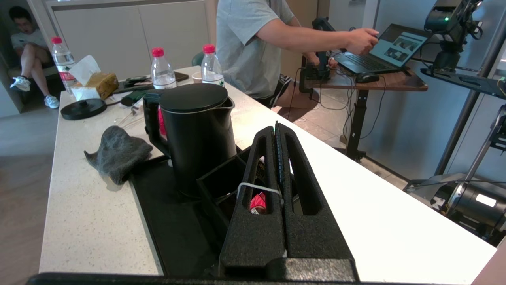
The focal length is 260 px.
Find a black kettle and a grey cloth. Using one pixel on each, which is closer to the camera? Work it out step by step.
Black kettle: at (197, 105), depth: about 40.9 cm
Grey cloth: at (123, 151), depth: about 59.8 cm
Depths: 40.9 < 59.8
Closer: black kettle
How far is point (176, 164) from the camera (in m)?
0.472
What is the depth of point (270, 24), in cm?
98.9
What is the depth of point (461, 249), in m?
0.372
